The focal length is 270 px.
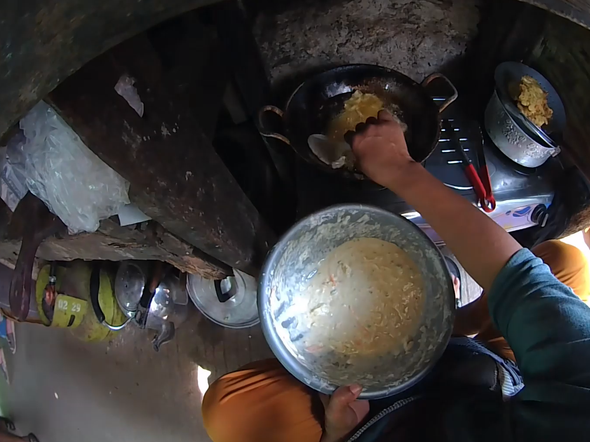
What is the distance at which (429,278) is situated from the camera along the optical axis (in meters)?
0.332

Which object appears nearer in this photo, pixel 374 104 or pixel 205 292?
pixel 374 104

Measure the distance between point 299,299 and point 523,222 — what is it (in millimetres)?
539

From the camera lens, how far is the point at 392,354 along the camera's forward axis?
0.306 meters

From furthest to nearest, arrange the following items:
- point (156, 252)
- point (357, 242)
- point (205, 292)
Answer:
point (205, 292) → point (357, 242) → point (156, 252)

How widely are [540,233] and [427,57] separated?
1.814ft

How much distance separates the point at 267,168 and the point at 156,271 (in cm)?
36.5

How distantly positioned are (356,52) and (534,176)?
53.9 cm

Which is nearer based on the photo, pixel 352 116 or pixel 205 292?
pixel 352 116

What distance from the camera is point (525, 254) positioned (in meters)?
0.203

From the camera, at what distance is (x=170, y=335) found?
1.931 ft

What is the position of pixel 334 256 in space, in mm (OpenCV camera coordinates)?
(57, 52, 382)

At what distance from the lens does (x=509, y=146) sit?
16.43 inches

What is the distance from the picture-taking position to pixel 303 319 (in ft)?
1.117

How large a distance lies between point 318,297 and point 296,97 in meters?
0.361

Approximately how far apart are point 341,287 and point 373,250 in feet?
0.228

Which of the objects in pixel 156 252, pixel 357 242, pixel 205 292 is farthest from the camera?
pixel 205 292

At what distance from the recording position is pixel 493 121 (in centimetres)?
43.6

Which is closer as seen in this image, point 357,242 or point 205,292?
point 357,242

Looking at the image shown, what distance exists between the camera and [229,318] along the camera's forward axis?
623 mm

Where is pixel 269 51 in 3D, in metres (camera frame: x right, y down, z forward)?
(-0.071, -0.393, 0.536)

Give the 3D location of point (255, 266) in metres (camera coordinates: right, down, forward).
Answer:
(-0.050, 0.057, 0.335)

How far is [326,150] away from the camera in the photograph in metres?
0.476
